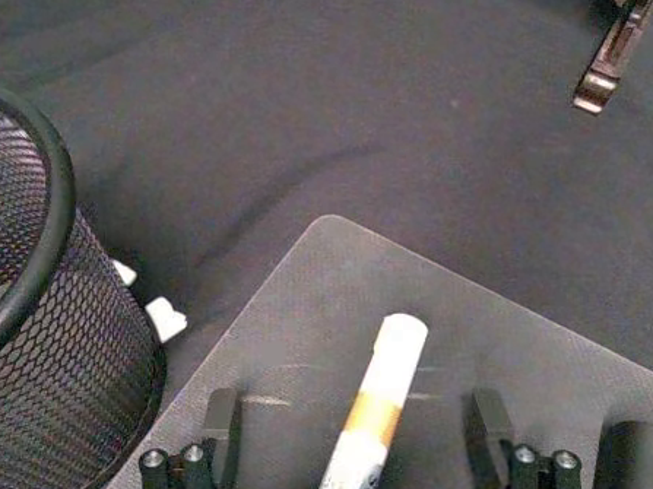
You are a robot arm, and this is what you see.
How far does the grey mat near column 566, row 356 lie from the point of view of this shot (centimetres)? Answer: 20.0 cm
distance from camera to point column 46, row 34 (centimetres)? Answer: 29.5 cm
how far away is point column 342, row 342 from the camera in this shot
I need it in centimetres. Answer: 20.1 cm
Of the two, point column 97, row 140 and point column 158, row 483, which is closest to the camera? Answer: Point column 158, row 483
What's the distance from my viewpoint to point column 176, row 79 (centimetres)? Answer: 27.8 cm
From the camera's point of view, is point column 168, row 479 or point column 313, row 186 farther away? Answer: Point column 313, row 186
